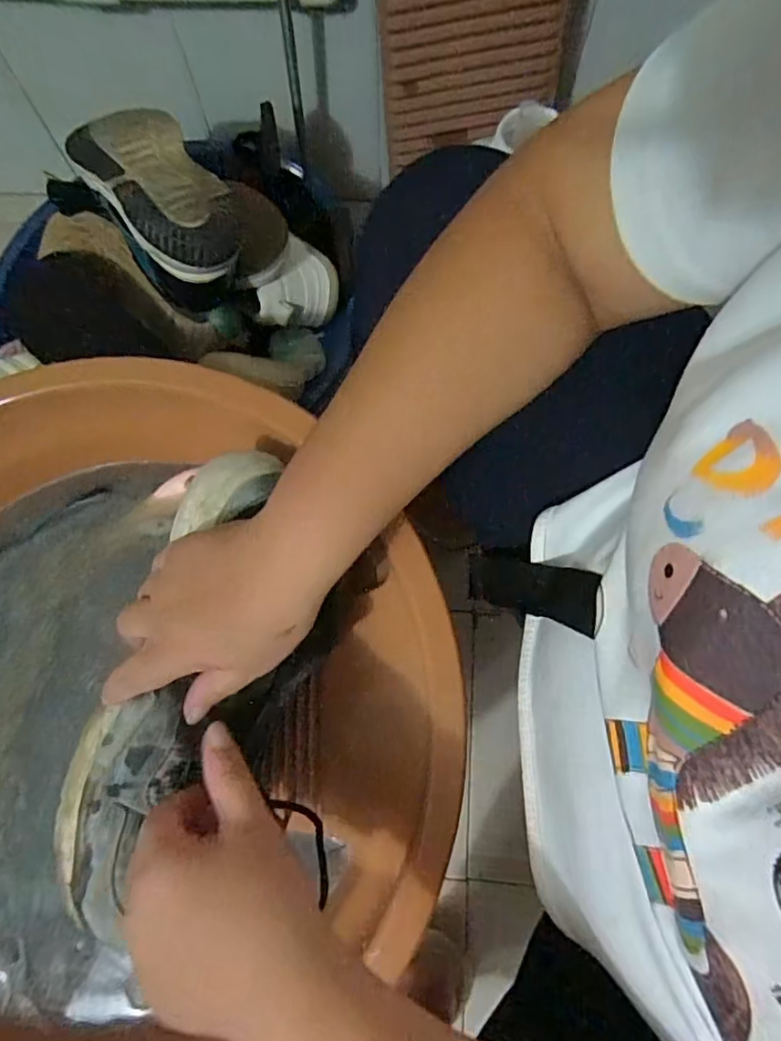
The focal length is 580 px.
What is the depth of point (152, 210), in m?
0.52
